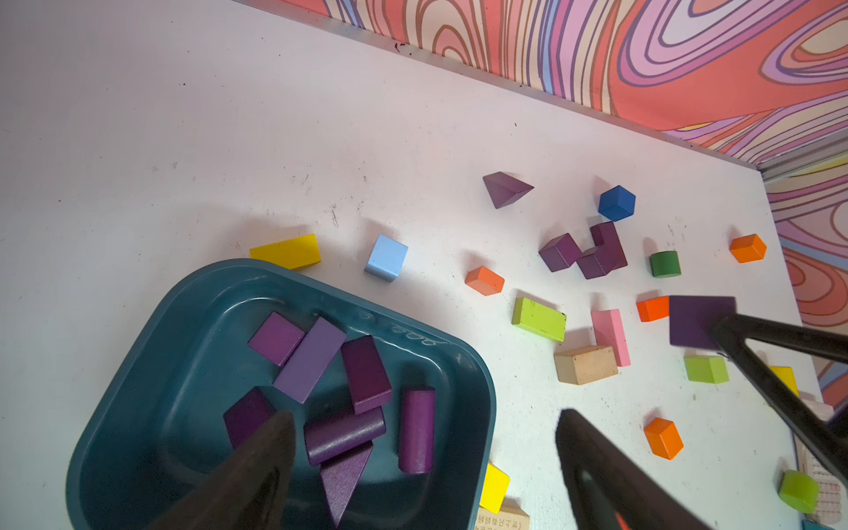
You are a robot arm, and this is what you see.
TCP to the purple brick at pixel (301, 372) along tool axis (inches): 4.4
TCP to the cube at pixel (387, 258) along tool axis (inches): 7.1
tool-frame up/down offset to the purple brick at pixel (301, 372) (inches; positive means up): -3.8
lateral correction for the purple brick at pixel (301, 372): left
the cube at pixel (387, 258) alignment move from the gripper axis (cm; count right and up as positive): -3.5, -3.4
